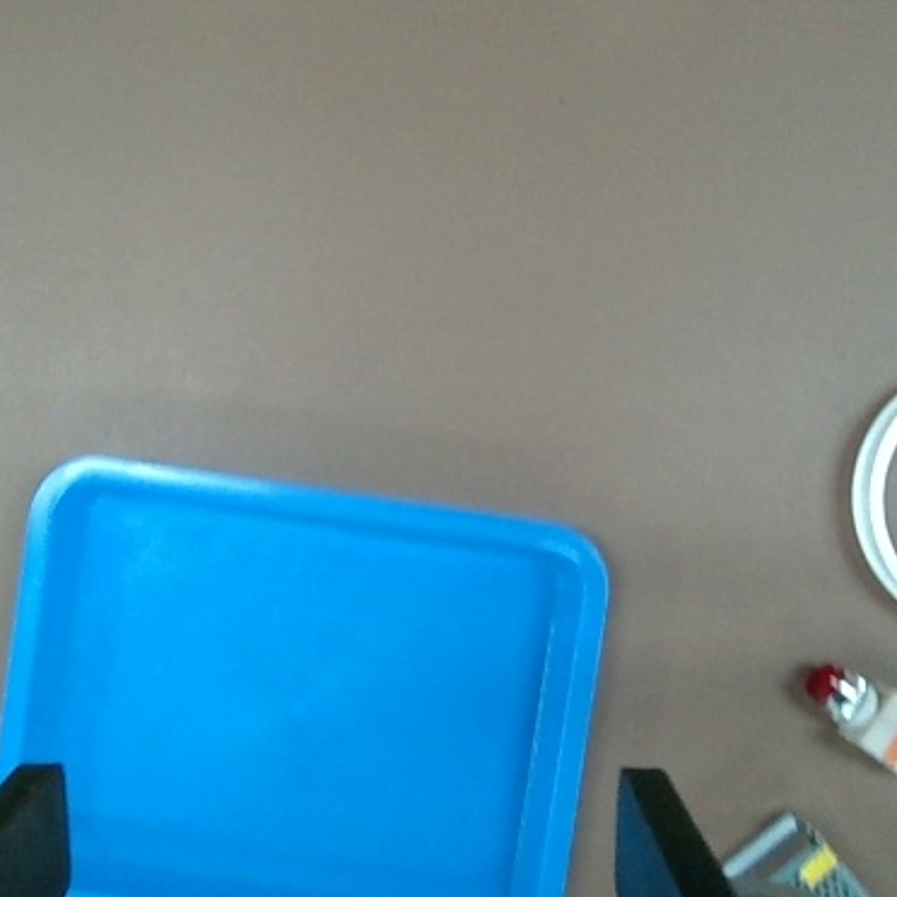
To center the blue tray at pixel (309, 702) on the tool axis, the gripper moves 45 millimetres left and 114 millimetres down.
